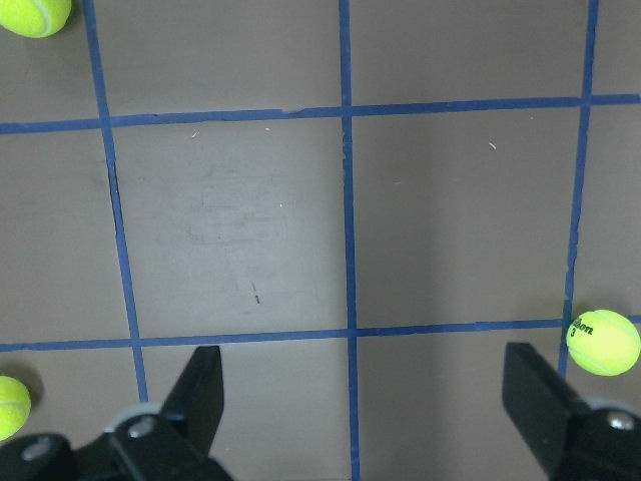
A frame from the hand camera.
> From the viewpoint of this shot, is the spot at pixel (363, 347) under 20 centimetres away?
no
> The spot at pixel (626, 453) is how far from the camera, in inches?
3.5 inches
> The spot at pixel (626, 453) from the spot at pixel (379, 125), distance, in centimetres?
41.1 centimetres
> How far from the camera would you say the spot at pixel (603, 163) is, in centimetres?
48.3 centimetres
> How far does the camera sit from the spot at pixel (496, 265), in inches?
19.9 inches
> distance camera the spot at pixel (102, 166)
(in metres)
0.473 metres
